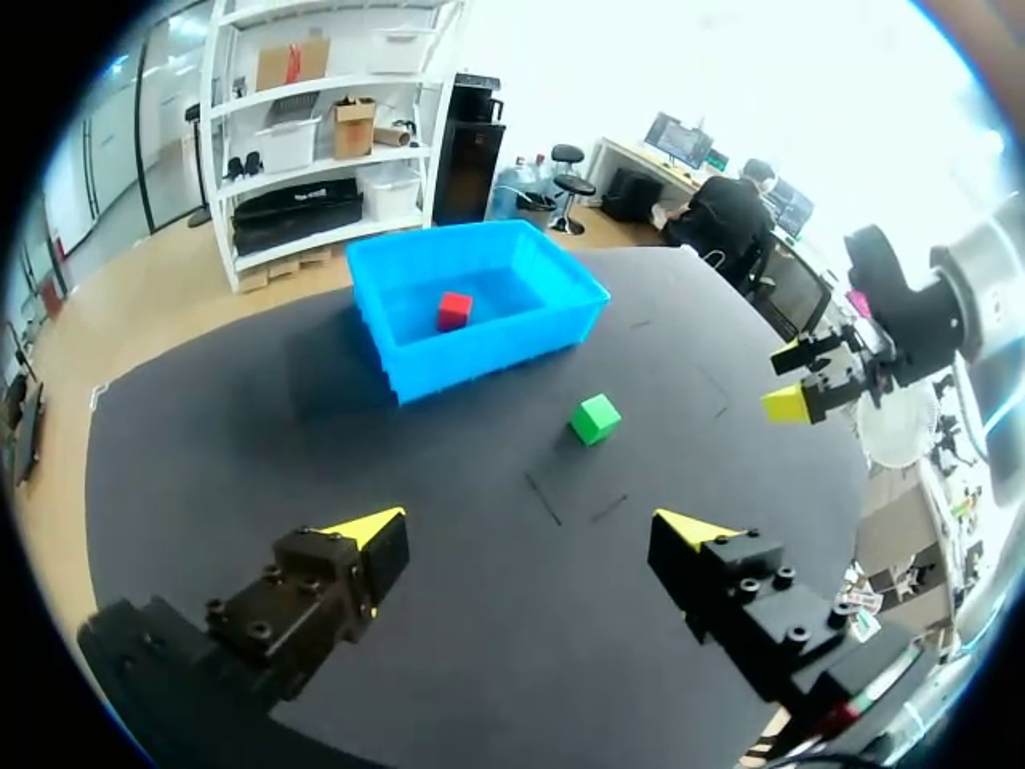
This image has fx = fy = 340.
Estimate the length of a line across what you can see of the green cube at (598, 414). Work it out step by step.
Physical span ≈ 4.5 cm
Endpoints: (576, 437), (611, 402)
Apparent span = √((611 − 576)² + (437 − 402)²) = 49 px
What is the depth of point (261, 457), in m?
0.211
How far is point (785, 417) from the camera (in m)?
0.183
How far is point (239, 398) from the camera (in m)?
0.232
